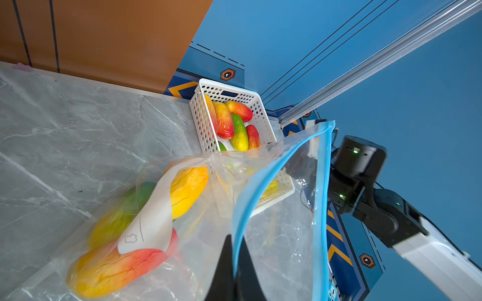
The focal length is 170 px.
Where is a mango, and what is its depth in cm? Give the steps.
Position in the image: (223, 114)
Edge pixels: (221, 103), (226, 139)
Span in pixels = sqrt((226 - 221)**2 + (139 - 103)**2) = 36 px
Real span ~ 10.5 cm
Distance from the camera = focal length * real span / span in pixels = 170 * 10.5 / 36 = 49.6 cm
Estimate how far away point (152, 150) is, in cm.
37.5
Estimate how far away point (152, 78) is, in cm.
41.3
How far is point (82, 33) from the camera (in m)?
0.28
